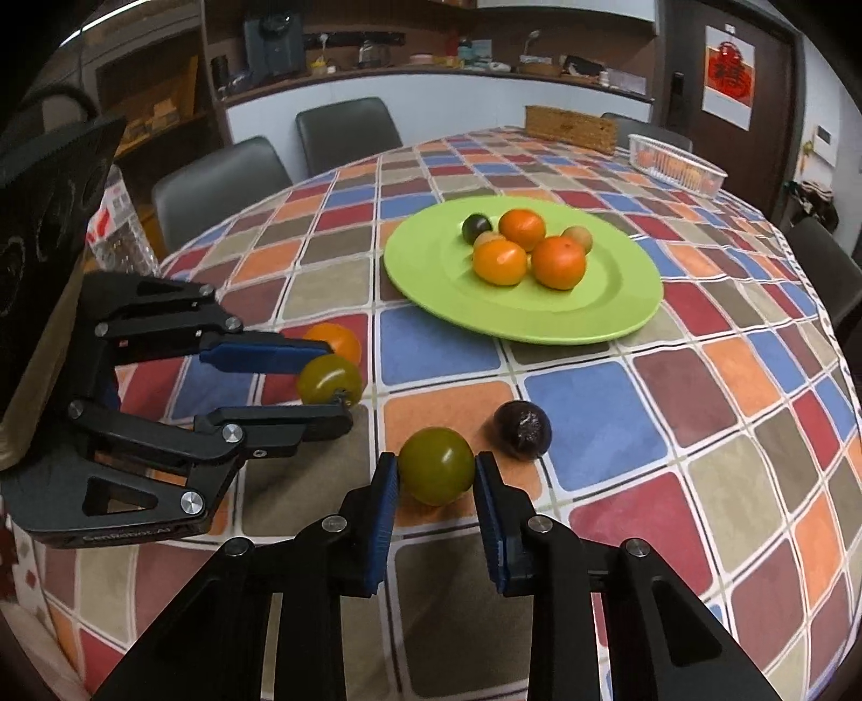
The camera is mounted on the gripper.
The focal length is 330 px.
Q: How much distance separates the camera from the dark fruit at (522, 427)?
A: Approximately 13.4 centimeters
Q: Any idea how wide the dark fruit at (522, 427) is?
A: Approximately 2.5 centimeters
Q: What is the depth value of the woven brown box at (546, 122)?
A: Approximately 66.4 centimeters
